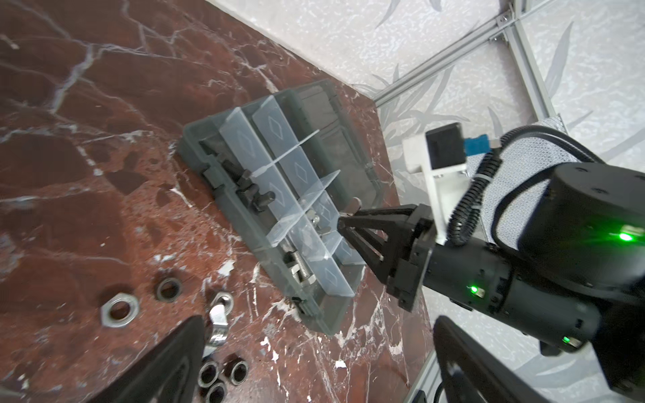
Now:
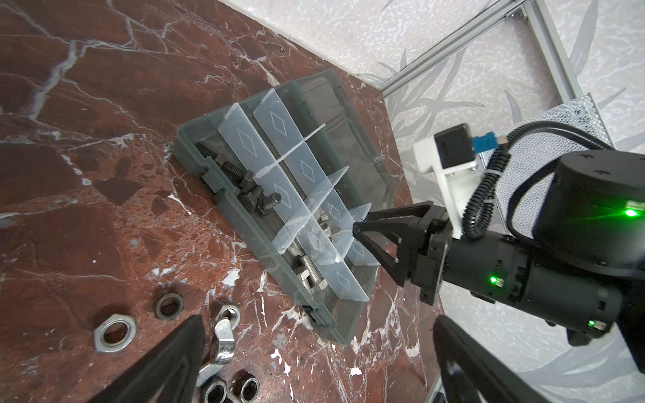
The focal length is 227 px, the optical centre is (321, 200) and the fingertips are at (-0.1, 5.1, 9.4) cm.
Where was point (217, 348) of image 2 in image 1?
[211, 331]
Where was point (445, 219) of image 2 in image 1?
[432, 220]
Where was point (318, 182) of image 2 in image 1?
[310, 184]
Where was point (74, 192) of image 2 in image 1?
[86, 180]
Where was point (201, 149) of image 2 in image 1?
[204, 148]
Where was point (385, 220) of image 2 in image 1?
[373, 216]
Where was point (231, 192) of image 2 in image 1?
[230, 188]
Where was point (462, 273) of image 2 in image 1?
[443, 280]
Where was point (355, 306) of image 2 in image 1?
[341, 302]
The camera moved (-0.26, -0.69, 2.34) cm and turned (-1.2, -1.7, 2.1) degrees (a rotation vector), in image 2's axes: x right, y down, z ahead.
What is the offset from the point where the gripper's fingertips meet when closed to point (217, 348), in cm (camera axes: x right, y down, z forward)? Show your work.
Match in image 1: (211, 331)
Lens distortion: small
Corrected for the turn = (211, 331) rotated by (1.2, 1.7, -2.1) degrees = (225, 327)
Shift in y = 327 - 348 = -21 px
Pixels from centre = 327 - 200 = 127 px
Depth = (focal length × move down - pixels from centre × move ahead) / shift = (227 × (-0.69) - 127 × 2.34) / (-21) = (-156.63 - 297.18) / (-21) = -453.81 / (-21) = 21.6 cm
Right of the camera ≈ -9.9 cm
Down from the camera ≈ 13.2 cm
From the fingertips = (right, down, depth) - fingertips = (-9.9, 13.2, 21.6) - (-0.1, 5.1, 9.4) = (-9.8, 8.1, 12.2) cm
Would closing now pinch that exact spot? no
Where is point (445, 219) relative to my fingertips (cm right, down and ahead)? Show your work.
Match in image 1: (432, 220)
Lens distortion: small
Corrected for the turn = (432, 220) rotated by (1.2, 1.7, -2.1) degrees = (441, 211)
Shift in y = 211 - 219 = -8 px, too small to triangulate
Depth ≈ 21.7 cm
Right of the camera ≈ 12.0 cm
Down from the camera ≈ 1.7 cm
From the fingertips = (right, down, depth) - fingertips = (12.0, 1.7, 21.7) - (-0.1, 5.1, 9.4) = (12.1, -3.4, 12.3) cm
Would closing now pinch that exact spot? no
